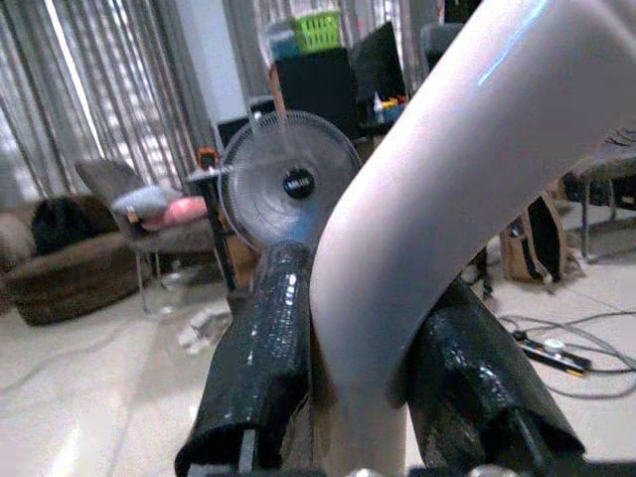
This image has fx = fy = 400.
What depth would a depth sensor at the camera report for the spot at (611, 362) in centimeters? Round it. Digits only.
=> 103
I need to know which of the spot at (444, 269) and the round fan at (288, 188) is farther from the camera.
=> round fan at (288, 188)
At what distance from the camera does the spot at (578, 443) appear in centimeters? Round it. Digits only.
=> 7
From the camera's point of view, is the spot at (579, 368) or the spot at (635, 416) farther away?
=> spot at (579, 368)
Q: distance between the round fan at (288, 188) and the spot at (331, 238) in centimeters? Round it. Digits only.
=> 108
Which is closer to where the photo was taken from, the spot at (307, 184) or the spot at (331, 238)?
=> spot at (331, 238)
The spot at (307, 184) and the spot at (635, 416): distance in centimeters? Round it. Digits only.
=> 94
